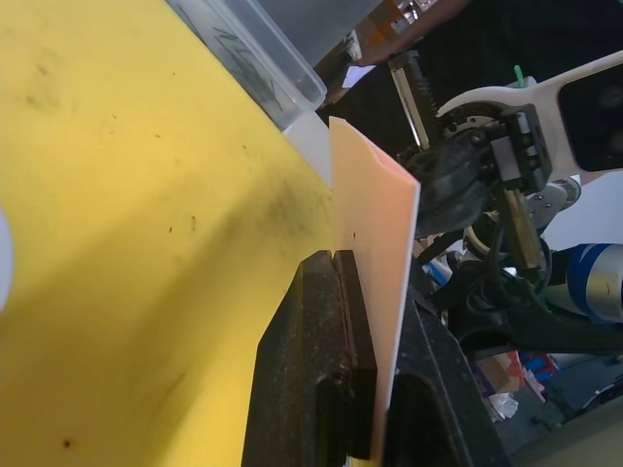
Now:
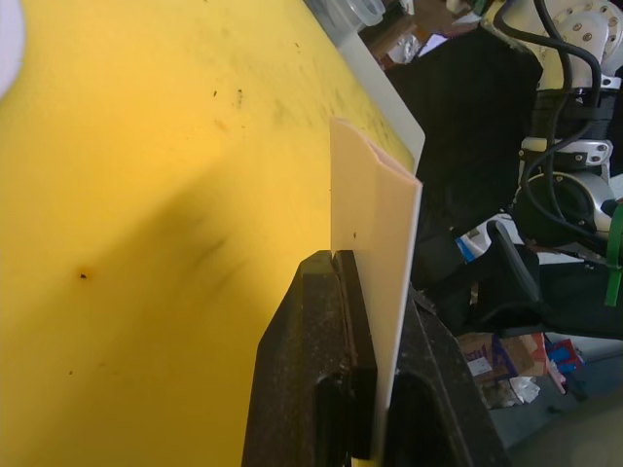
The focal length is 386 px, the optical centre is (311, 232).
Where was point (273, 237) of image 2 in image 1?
[228, 355]
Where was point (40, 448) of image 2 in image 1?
out of view
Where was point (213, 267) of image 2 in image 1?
[177, 403]
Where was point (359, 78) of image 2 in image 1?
[308, 151]
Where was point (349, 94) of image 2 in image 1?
[297, 178]
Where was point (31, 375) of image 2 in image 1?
out of view
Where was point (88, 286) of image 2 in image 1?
[73, 458]
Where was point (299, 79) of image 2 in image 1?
[248, 182]
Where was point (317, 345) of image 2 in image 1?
on the gripper
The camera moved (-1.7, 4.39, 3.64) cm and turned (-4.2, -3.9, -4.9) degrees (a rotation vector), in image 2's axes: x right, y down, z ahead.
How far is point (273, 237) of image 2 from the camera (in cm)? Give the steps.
Match in image 1: (228, 355)
Lens distortion: small
With the camera's turn undone = (228, 355) rotated by (4.2, 3.9, 4.9) degrees = (248, 317)
Disparity in y = 317 - 237 = 80 px
Pixels from centre = 317 - 232 = 85 px
Depth = (focal length * move down - pixels from centre * move ahead) / disparity = (386 * 4.39 - 85 * 3.64) / 80 = (1694.54 - 309.4) / 80 = 1385.14 / 80 = 17.3 cm
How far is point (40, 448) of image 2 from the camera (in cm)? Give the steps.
Match in image 1: out of view, so can't triangulate
Estimated depth: about 7.8 cm
